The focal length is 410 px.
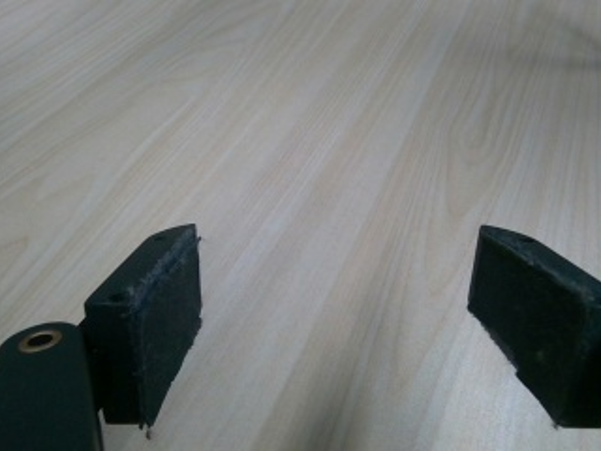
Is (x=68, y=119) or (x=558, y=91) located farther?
(x=558, y=91)

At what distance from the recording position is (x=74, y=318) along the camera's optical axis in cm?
15.9

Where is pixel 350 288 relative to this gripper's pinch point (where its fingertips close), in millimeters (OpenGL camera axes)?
(11, -19, -56)

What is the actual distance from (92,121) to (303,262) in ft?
0.483

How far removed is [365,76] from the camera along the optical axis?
0.842 ft

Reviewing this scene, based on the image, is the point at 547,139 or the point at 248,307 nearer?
the point at 248,307

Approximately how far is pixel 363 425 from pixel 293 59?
21.9cm

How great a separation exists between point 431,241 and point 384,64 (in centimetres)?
13.8

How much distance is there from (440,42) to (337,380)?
242 millimetres

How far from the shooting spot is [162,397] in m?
0.079

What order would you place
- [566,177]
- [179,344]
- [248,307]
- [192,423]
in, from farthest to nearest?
[566,177]
[248,307]
[192,423]
[179,344]

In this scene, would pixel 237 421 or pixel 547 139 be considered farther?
pixel 547 139

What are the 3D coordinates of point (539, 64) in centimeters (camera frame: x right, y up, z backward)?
(15.8, 10.6, -26.8)

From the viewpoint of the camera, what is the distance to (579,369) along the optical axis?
0.069 meters

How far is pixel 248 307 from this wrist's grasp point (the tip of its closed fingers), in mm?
64

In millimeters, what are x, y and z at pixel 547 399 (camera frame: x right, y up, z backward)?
(46, -32, -75)

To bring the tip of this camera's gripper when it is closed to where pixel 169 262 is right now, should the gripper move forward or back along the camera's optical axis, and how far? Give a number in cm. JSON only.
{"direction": "back", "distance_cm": 3.0}

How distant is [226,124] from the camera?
0.744 feet

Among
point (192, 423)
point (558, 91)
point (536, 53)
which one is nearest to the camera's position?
point (192, 423)

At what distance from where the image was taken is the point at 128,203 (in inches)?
7.60

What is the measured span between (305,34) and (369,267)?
188mm

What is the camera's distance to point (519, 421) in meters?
0.140

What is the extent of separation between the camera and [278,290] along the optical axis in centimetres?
16.8

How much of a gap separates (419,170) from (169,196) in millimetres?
126

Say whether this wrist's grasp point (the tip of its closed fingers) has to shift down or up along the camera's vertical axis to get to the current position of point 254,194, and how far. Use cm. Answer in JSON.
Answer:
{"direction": "up", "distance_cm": 2.3}

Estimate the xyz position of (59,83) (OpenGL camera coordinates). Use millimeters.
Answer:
(-147, 86, -246)

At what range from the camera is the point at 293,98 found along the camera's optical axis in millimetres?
242
